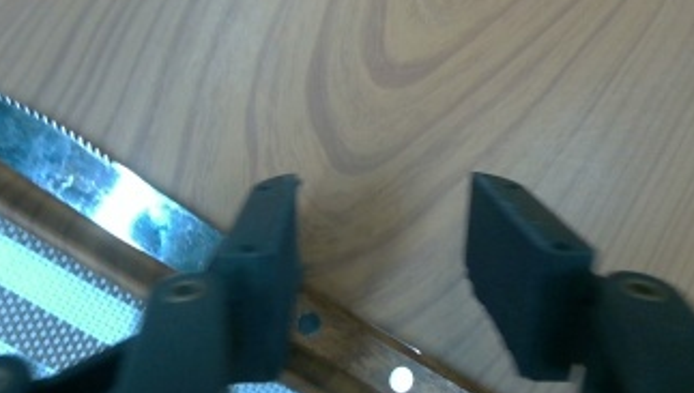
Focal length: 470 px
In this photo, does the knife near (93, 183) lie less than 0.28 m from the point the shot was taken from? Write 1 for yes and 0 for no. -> 1
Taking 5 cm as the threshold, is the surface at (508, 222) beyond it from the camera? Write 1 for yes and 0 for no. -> 1
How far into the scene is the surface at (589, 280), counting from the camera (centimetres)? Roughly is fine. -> 7 cm
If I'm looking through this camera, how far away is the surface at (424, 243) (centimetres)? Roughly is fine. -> 13 cm
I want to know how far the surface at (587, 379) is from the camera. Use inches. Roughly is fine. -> 3 in
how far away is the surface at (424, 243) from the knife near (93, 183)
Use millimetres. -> 88 mm
